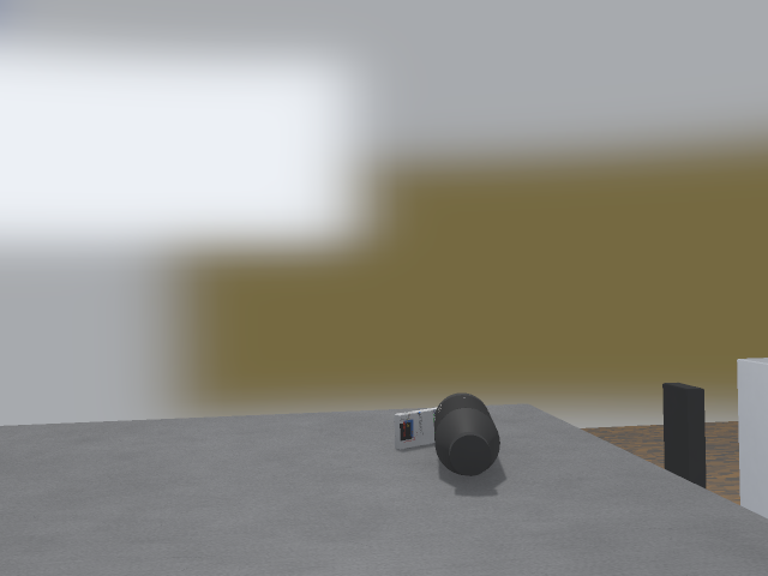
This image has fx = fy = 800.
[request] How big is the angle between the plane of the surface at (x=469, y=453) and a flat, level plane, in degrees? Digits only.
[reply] 90
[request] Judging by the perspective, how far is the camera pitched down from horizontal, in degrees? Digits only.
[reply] 0
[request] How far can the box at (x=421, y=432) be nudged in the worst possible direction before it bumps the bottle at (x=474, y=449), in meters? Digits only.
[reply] 0.02
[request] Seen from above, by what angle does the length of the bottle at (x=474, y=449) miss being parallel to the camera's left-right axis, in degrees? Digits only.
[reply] 87
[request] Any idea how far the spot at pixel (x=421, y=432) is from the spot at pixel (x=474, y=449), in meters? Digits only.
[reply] 0.17
